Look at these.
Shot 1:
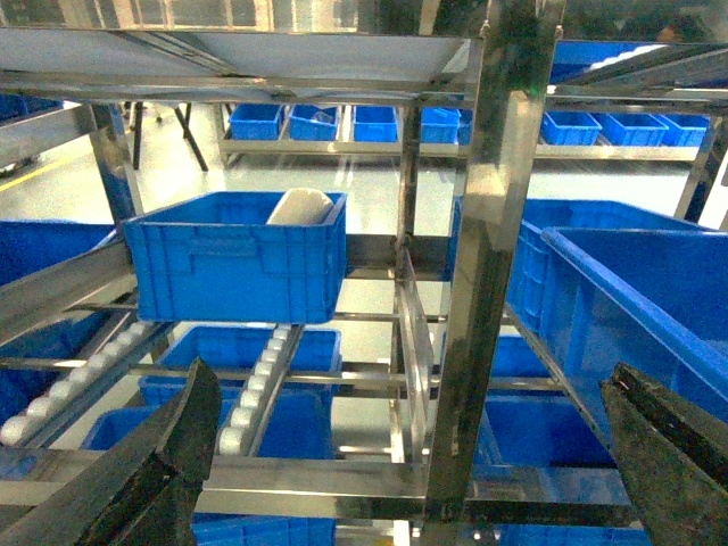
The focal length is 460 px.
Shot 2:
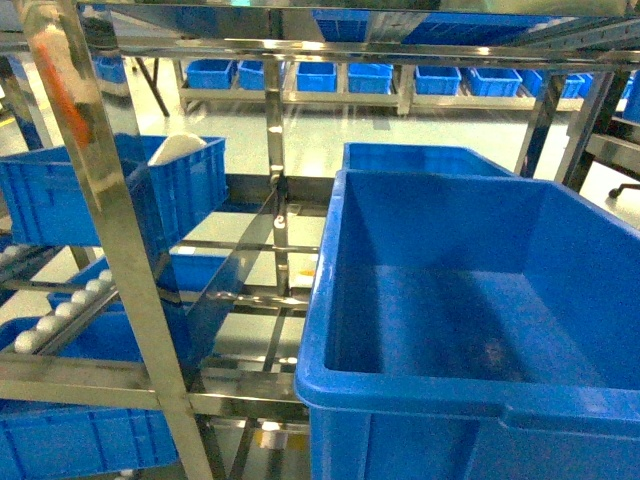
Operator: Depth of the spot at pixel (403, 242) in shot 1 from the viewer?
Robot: 108.3 centimeters
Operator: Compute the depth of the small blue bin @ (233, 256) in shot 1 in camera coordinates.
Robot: 69.0 centimeters
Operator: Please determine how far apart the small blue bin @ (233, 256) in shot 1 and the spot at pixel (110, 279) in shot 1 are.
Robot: 48.3 centimeters
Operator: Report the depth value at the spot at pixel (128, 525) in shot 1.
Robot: 7.3 centimeters
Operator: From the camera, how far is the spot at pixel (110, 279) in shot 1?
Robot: 100.1 centimeters
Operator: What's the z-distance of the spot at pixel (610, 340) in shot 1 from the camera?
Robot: 46.8 centimeters
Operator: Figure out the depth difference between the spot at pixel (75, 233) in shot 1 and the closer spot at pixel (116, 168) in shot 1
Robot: 18.1 centimeters
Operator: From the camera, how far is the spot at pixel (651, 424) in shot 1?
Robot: 8.2 centimeters
